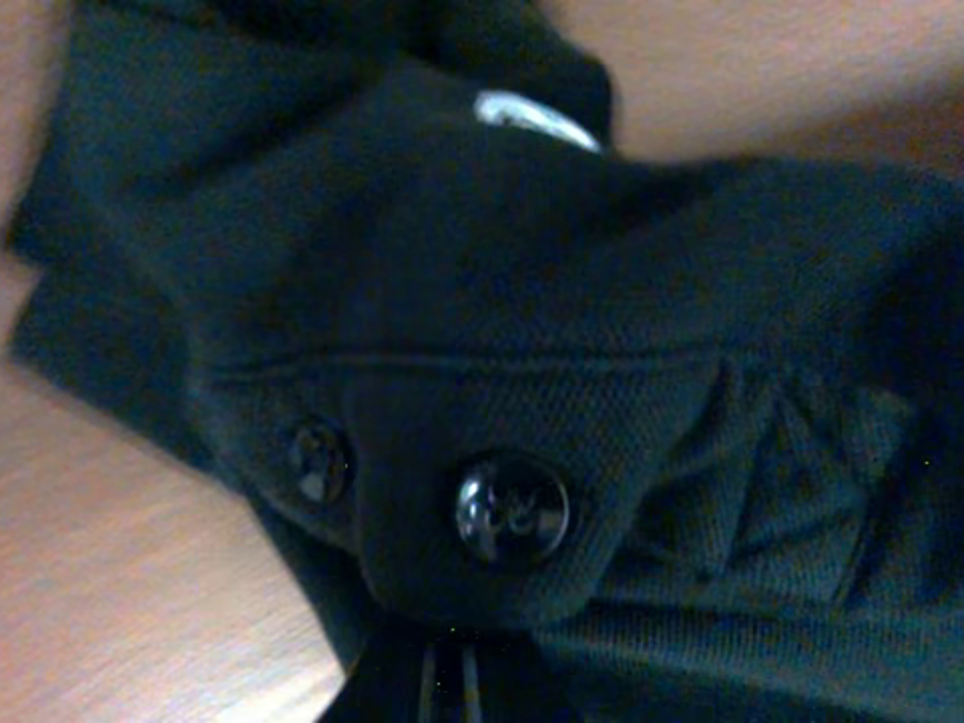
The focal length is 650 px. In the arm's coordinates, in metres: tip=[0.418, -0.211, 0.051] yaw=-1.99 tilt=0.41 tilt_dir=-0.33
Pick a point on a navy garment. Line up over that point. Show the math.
Navy garment: pixel (774, 338)
Where the gripper would land: (463, 492)
Offset right in the image ≈ 0.058 m
Offset up in the image ≈ 0.037 m
Image right, in the arm's axes = (cos(yaw), sin(yaw)) = (cos(-1.99), sin(-1.99)) = (-0.407, -0.913)
Image up, in the arm's axes = (-sin(yaw), cos(yaw)) = (0.913, -0.407)
Move = offset right × image right + offset up × image up = 0.058 × (-0.407, -0.913) + 0.037 × (0.913, -0.407) = (0.010, -0.068) m
New position = tip + move = (0.418, -0.211) + (0.010, -0.068) = (0.428, -0.279) m
Distance to move = √(0.010² + (-0.068)²) = 0.069 m
Lined up to begin with (within 0.02 m)? 0.069 ≥ 0.02, so no
